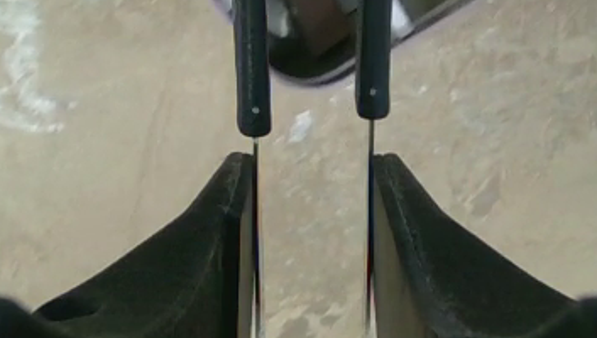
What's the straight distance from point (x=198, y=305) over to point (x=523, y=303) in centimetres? 3.3 centimeters
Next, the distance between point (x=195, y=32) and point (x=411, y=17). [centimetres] 8.7 centimeters
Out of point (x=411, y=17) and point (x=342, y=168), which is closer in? point (x=411, y=17)
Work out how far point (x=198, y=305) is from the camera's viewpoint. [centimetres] 7.7 centimeters
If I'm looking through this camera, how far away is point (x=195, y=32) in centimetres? 28.6 centimeters
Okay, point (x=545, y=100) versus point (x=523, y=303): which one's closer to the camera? point (x=523, y=303)
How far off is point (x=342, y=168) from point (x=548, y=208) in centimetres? 10.7 centimeters
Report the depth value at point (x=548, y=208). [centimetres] 35.4 centimeters
